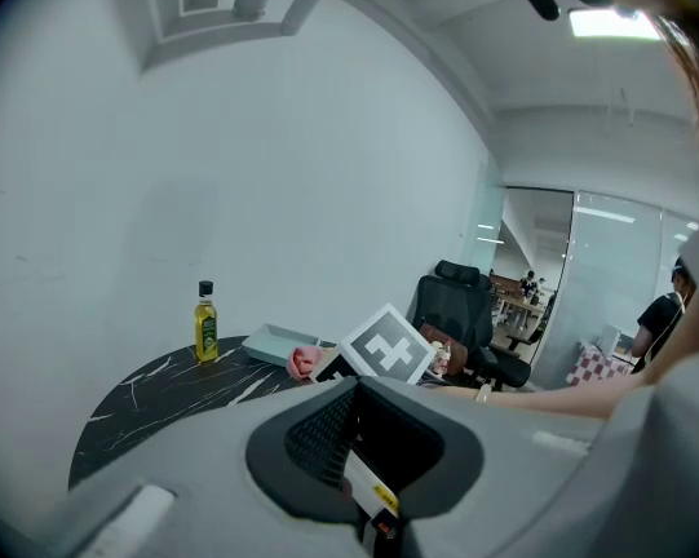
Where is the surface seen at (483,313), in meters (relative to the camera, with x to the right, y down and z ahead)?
(1.062, 0.271, 1.336)

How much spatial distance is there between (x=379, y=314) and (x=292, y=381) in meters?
0.409

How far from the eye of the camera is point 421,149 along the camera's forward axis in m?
1.125

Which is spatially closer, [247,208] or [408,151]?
[247,208]

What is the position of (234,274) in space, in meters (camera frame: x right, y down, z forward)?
(-0.471, -0.019, 0.742)

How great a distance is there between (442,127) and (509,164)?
64.81 inches

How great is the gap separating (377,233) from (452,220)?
890 mm

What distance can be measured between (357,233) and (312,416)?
100.0 cm

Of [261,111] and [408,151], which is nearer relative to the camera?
[261,111]

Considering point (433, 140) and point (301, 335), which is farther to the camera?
point (433, 140)

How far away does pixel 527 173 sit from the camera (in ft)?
5.833

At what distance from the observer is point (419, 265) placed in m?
1.406

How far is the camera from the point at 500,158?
6.555ft

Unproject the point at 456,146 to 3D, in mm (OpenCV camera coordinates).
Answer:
(902, -1146, 1348)

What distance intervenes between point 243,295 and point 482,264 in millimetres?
2436

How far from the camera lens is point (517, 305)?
11.590 ft

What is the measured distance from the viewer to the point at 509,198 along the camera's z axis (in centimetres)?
276.9

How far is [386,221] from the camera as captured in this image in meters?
1.115

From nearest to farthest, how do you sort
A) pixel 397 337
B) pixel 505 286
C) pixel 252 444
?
pixel 252 444 < pixel 397 337 < pixel 505 286

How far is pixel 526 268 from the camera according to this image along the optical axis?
4036mm

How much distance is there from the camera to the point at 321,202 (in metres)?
0.866

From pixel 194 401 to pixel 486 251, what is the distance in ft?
8.943

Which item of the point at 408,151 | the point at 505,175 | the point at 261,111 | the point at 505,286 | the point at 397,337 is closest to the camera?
the point at 397,337
